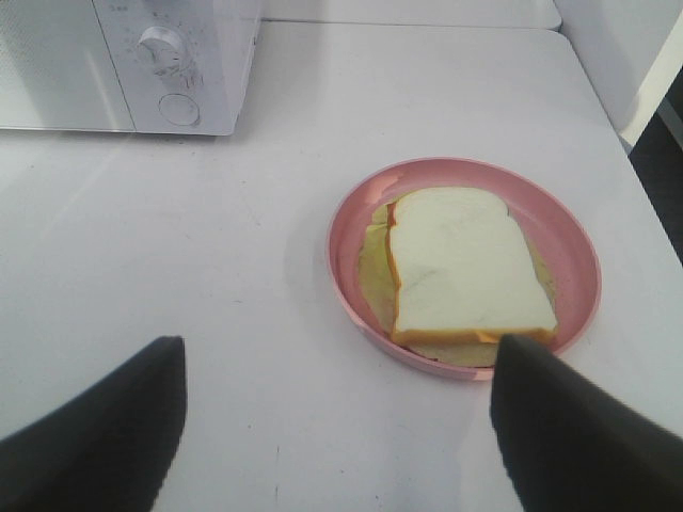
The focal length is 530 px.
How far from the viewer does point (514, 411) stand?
0.358 ft

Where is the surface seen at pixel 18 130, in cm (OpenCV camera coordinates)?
(-32.4, -10.5, 54.1)

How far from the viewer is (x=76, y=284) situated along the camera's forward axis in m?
0.42

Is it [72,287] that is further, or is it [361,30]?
[361,30]

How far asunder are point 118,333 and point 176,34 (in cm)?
23.9

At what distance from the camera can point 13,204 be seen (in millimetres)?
477

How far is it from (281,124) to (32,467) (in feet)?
1.68

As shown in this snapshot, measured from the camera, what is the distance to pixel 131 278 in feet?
1.40

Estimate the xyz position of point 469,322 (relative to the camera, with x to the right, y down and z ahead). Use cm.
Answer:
(8.4, 5.8, 35.3)

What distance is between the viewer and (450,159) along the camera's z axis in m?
0.48

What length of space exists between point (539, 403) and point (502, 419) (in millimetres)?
19

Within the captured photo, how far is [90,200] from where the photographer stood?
0.48 meters

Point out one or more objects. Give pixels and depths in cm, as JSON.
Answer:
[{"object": "sandwich", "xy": [464, 272], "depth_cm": 37.8}, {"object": "plate", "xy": [347, 228], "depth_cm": 44.9}]

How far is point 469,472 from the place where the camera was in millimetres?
341

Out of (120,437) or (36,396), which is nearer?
(120,437)

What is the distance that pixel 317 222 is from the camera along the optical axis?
472 mm

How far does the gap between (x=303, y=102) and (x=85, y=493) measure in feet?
1.77

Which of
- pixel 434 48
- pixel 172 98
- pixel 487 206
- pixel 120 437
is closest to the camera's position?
pixel 120 437
